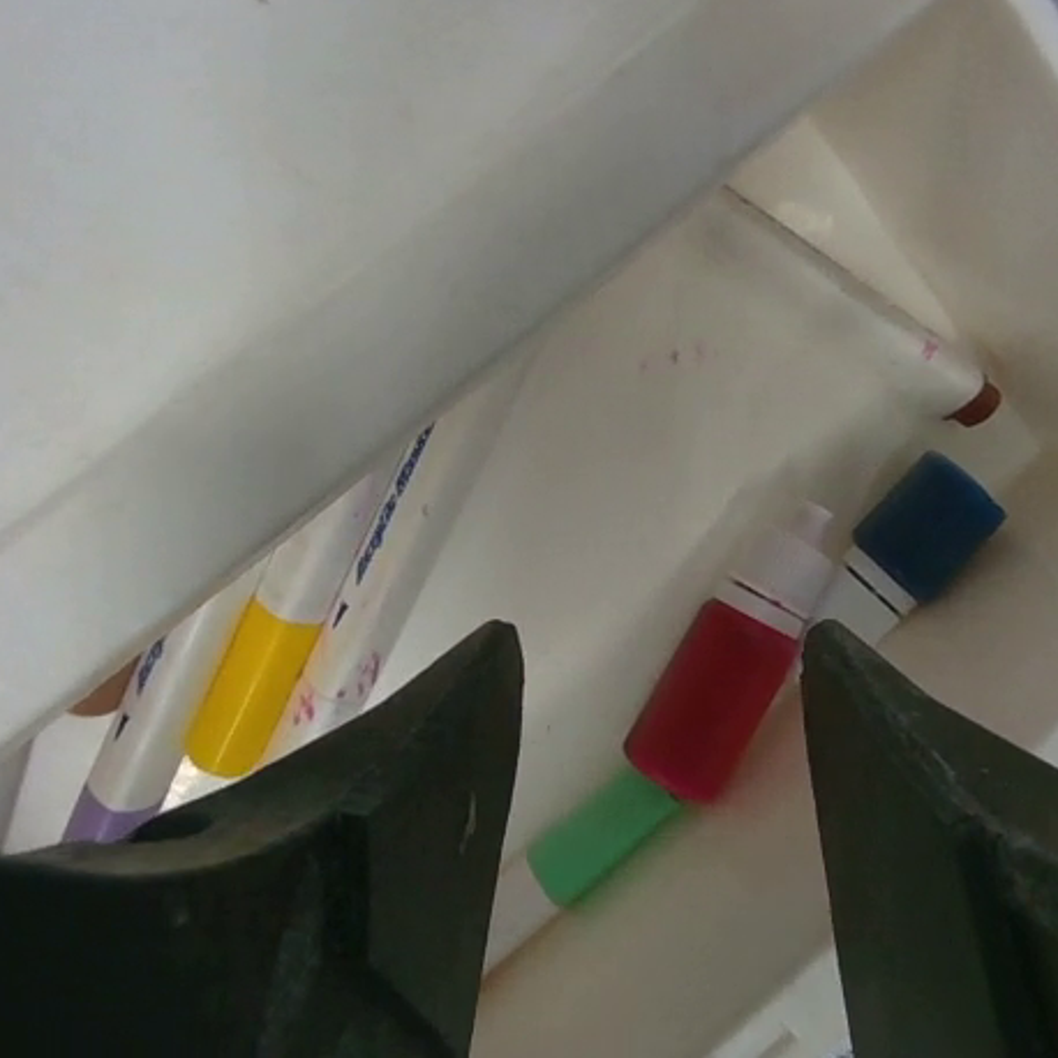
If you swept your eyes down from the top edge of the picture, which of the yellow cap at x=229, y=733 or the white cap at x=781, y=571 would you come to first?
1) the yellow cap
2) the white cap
2
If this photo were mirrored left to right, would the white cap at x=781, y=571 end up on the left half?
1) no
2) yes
2
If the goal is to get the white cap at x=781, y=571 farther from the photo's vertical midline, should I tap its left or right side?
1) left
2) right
1
